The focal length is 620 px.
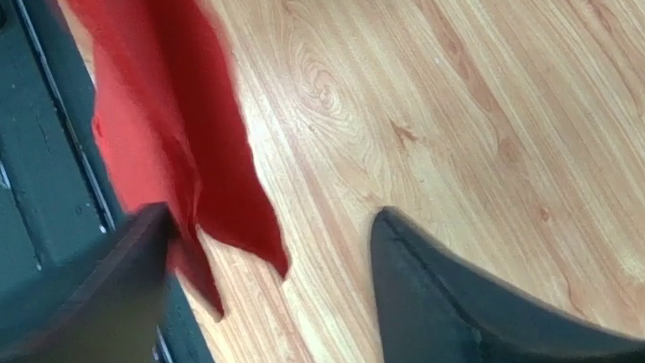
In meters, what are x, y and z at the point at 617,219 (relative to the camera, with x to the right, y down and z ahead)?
(0.199, 0.025, 0.441)

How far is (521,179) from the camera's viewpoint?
1.481 feet

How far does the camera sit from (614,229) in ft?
1.445

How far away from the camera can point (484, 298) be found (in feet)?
0.301

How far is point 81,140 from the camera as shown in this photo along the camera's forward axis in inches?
19.75

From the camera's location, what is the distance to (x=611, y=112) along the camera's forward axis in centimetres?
44.7

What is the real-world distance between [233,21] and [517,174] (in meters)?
0.246

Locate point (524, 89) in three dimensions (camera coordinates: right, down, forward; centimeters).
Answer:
(14.4, -6.7, 45.6)

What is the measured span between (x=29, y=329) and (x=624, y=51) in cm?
46.2

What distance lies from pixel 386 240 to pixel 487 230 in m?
0.339

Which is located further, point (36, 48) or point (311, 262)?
point (36, 48)

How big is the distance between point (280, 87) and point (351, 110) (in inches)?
2.31

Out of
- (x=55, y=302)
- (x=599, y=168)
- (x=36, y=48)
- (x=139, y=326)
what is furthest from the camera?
(x=36, y=48)

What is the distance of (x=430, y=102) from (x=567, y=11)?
11.7 cm

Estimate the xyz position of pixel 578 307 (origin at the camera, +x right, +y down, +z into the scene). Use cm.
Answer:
(17.1, 8.4, 43.9)

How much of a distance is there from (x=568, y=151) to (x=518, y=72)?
6.6 centimetres

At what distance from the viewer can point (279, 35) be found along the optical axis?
1.592 ft

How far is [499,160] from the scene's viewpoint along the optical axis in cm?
45.5

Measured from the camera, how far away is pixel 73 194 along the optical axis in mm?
494

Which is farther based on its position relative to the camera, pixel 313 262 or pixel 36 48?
pixel 36 48

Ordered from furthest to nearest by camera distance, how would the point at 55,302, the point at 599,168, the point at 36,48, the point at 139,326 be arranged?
the point at 36,48
the point at 599,168
the point at 139,326
the point at 55,302

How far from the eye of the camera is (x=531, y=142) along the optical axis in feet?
1.485
